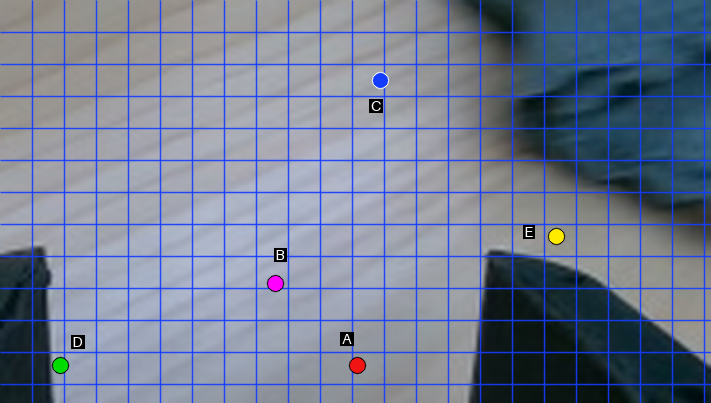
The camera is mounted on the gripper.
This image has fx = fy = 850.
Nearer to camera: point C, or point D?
point D
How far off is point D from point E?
about 3.5 inches
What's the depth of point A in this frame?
about 5.3 inches
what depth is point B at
about 5.5 inches
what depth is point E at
about 6.3 inches
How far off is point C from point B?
about 2.1 inches
